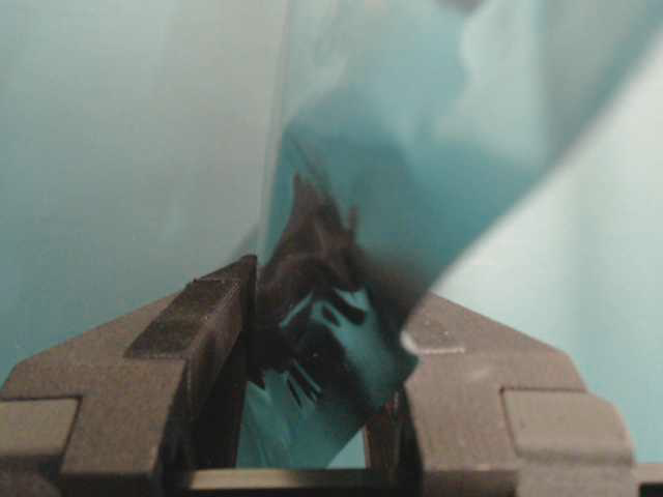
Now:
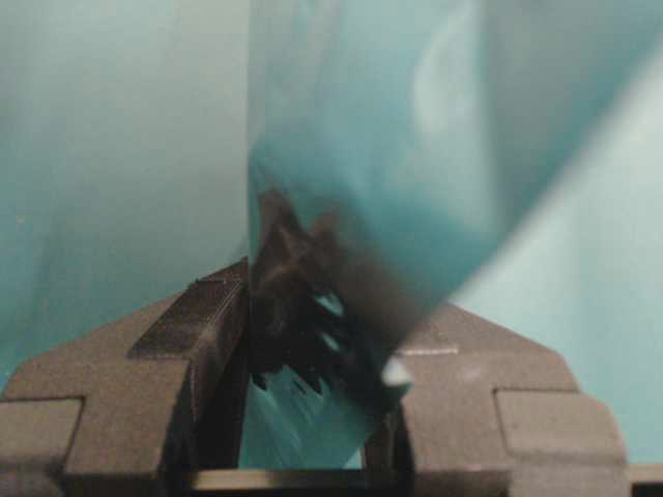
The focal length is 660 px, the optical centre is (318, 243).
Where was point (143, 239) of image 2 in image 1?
[174, 225]
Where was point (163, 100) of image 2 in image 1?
[202, 99]
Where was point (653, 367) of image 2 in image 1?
[645, 392]
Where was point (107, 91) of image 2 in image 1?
[149, 84]
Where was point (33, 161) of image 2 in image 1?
[73, 140]
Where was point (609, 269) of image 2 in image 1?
[608, 299]
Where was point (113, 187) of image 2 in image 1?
[148, 173]
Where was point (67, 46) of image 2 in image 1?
[114, 37]
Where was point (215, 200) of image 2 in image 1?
[246, 196]
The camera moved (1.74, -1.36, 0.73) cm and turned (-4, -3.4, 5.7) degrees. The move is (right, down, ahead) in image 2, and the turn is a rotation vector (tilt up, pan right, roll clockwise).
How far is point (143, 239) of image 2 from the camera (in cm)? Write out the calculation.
In image 1: (174, 225)
Lens distortion: small
With the camera's turn undone = (174, 225) rotated by (4, 3.4, -5.7) degrees = (211, 192)
Shift in x = 211 - 143 = 68 px
Pixels from centre = 211 - 318 = -107 px
Depth = (focal length * move right - pixels from centre * move ahead) / shift = (660 * 1.74 - (-107) * 0.73) / 68 = (1148.4 - (-78.11)) / 68 = 1226.51 / 68 = 18.0 cm
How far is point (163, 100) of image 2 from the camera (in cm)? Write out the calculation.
In image 1: (202, 99)
Lens distortion: small
With the camera's turn undone = (202, 99) rotated by (4, 3.4, -5.7) degrees = (224, 62)
Shift in x = 224 - 163 = 61 px
Pixels from centre = 224 - 318 = -94 px
Depth = (focal length * move right - pixels from centre * move ahead) / shift = (660 * 1.74 - (-94) * 0.73) / 61 = (1148.4 - (-68.62)) / 61 = 1217.02 / 61 = 20.0 cm
